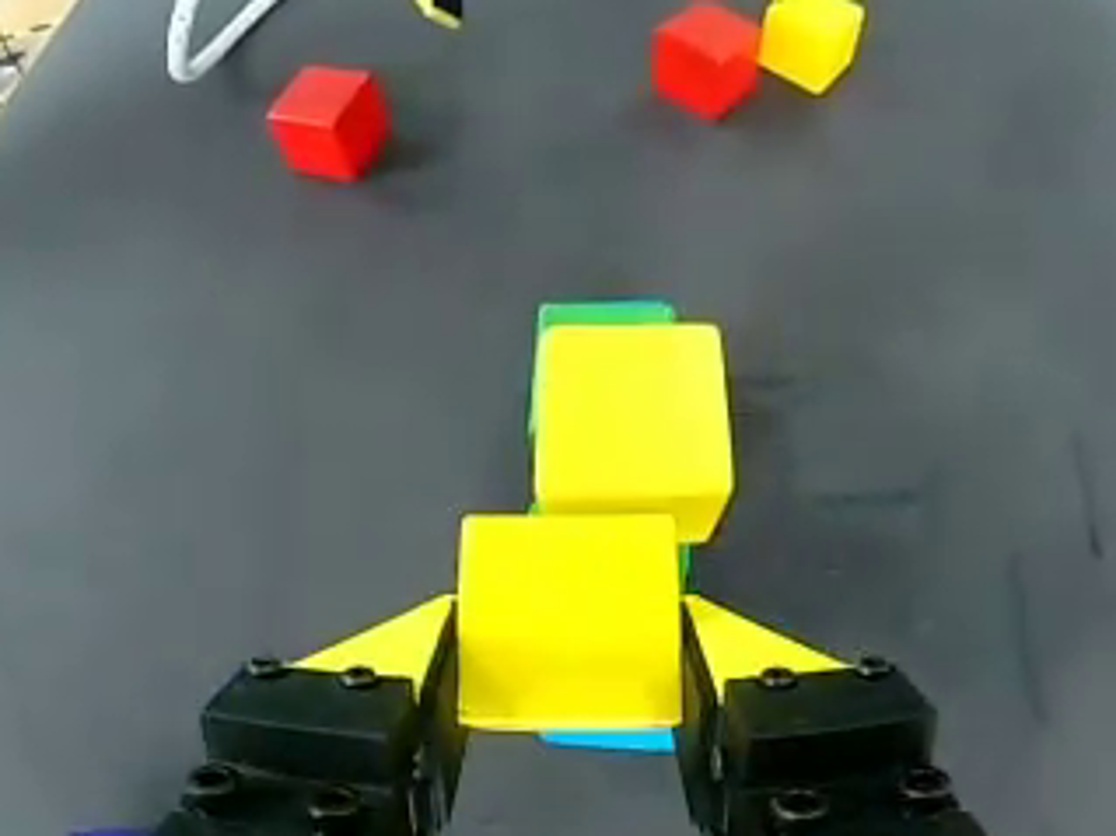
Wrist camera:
> Imagine the robot picked up the small red cube seen at column 330, row 117 and placed it at the yellow cube seen at column 631, row 400. Would it have moved the object closer to the camera or farther from the camera?
closer
> which way does the yellow cube seen at column 631, row 400 move in the image to get to the small red cube seen at column 330, row 117, up or down?
up
> in the frame, does the small red cube seen at column 330, row 117 sit left or right of the yellow cube seen at column 631, row 400?
left
> Is the yellow cube seen at column 631, row 400 too broad to fit between fingers with a 0.06m opening? Reply YES or NO.
NO
